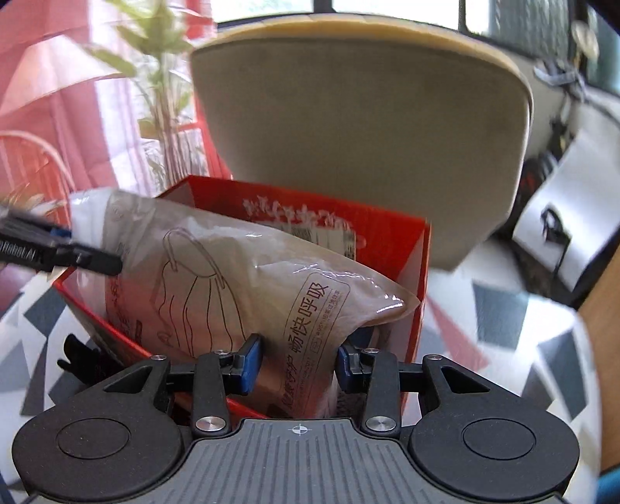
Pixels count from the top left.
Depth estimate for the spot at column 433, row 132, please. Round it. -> 0.24 metres
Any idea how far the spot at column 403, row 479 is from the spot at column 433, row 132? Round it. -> 0.29 metres
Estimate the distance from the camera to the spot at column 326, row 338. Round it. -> 0.13 metres
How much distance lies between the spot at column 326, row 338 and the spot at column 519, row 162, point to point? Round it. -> 0.32 metres
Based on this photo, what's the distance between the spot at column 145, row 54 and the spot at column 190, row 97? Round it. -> 0.20 metres
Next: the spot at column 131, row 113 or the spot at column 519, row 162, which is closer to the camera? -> The spot at column 519, row 162
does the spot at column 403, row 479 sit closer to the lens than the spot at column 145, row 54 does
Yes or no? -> Yes
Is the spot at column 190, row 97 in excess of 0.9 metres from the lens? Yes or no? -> No
